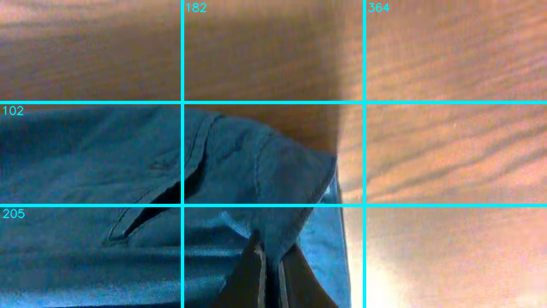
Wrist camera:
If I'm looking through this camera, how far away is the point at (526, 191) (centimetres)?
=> Approximately 23.8cm.
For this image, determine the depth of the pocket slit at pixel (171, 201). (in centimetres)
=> Approximately 25.1cm.
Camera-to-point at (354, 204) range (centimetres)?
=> That's 25.9cm.
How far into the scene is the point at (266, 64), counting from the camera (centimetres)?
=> Close to 23.3cm.
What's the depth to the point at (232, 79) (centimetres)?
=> It's roughly 24.0cm from the lens.
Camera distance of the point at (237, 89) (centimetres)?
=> It's 24.2cm away.
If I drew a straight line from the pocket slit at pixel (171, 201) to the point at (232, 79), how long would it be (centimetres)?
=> About 12.2cm apart.
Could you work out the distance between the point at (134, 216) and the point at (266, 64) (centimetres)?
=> approx 17.7cm
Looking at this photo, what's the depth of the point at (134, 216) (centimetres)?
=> It's 24.7cm away.
